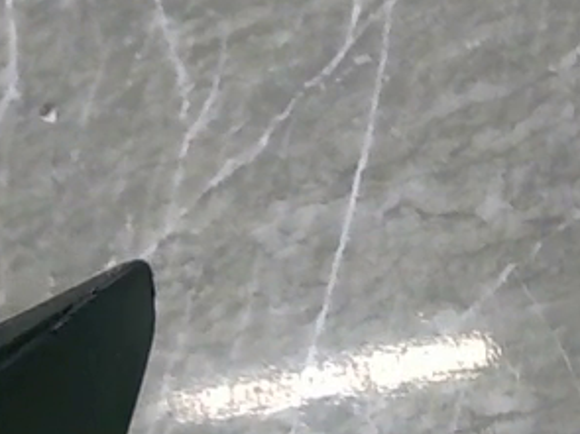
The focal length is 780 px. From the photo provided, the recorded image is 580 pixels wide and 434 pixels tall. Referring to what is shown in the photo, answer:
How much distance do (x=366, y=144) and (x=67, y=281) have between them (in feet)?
0.608

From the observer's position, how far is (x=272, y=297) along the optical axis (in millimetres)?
383

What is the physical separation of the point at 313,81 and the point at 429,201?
3.74 inches

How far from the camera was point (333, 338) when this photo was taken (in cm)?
36.2

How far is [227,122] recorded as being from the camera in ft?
1.387

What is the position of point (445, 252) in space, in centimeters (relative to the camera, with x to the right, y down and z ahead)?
(7.0, 1.6, 34.6)

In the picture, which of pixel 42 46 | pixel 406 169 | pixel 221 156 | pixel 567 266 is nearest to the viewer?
pixel 567 266

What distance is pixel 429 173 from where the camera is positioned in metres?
0.360

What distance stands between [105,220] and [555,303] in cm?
25.0

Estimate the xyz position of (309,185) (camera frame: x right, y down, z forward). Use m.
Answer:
(0.010, -0.016, 0.389)

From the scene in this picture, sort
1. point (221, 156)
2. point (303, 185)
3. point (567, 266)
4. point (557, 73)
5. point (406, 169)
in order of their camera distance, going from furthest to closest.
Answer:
point (221, 156), point (303, 185), point (406, 169), point (557, 73), point (567, 266)

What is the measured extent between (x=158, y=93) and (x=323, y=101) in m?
0.106

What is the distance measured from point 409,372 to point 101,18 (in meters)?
0.293

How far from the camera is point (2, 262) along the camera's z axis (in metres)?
0.472

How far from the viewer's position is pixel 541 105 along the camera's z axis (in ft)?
1.122

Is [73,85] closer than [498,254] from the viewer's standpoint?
No

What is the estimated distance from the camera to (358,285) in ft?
1.190

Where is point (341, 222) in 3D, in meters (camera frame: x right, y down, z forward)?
(0.025, 0.003, 0.375)

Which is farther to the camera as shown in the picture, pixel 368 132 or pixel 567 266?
pixel 368 132

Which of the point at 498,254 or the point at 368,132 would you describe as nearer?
the point at 498,254

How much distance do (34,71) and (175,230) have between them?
16.2 centimetres

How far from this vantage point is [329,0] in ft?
1.351

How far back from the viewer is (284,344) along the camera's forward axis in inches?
14.70
